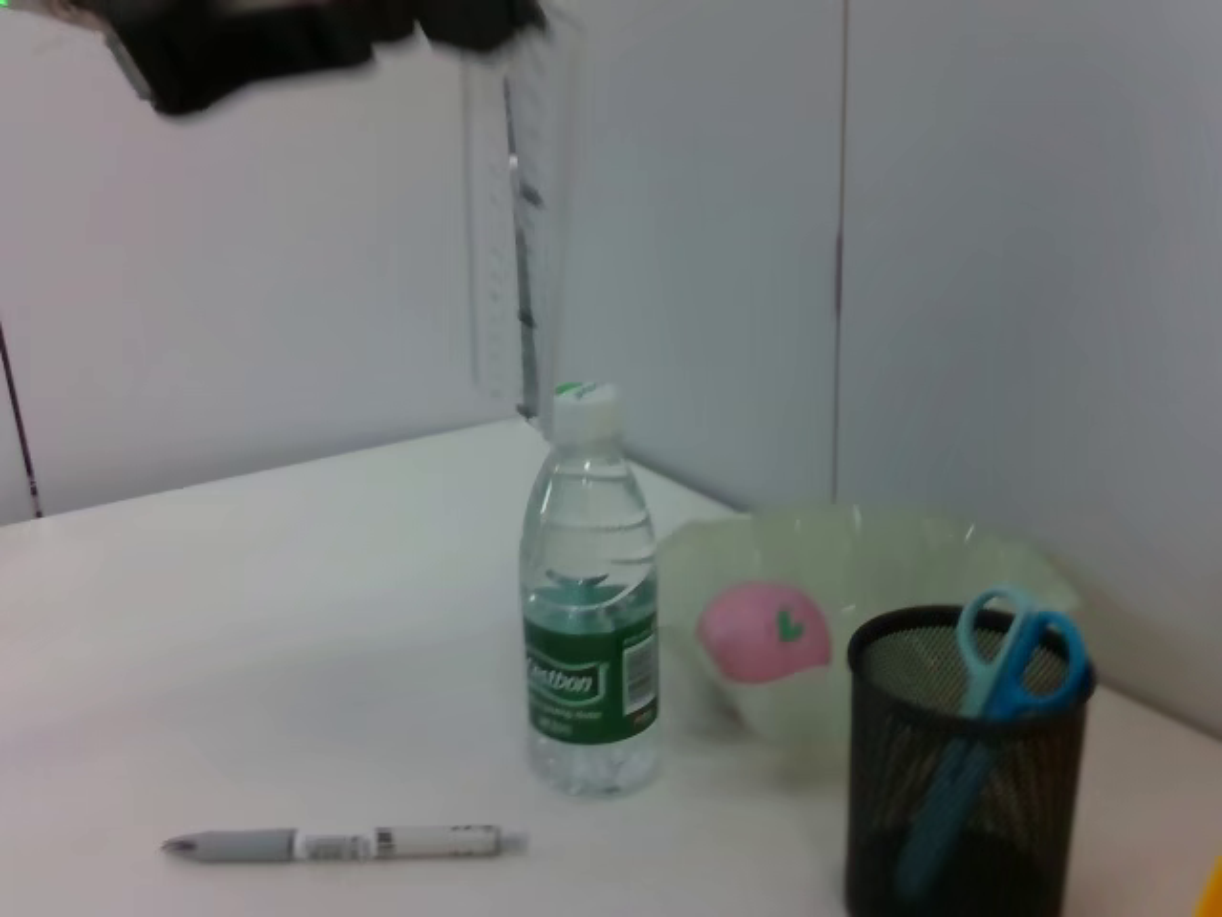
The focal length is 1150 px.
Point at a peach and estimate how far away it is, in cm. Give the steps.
Pixel: (764, 633)
Endpoints: (704, 649), (823, 613)
Span in the image = √((823 - 704)² + (649 - 613)²) = 124 px
Actual span ≈ 6.2 cm
Depth = focal length × actual span / span in the image = 1150 × 6.2 / 124 = 57.5 cm
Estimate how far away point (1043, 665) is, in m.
0.424
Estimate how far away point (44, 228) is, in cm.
83.9
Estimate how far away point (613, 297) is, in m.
0.925
